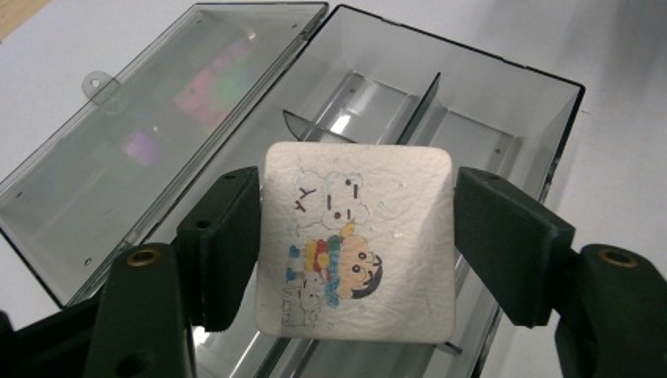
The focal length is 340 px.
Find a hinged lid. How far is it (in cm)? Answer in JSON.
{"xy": [93, 191], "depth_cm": 18.9}
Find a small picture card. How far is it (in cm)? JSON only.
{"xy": [354, 265], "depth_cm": 8.6}
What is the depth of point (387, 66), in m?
0.194
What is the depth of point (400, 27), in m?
0.166
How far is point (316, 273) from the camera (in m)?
0.086
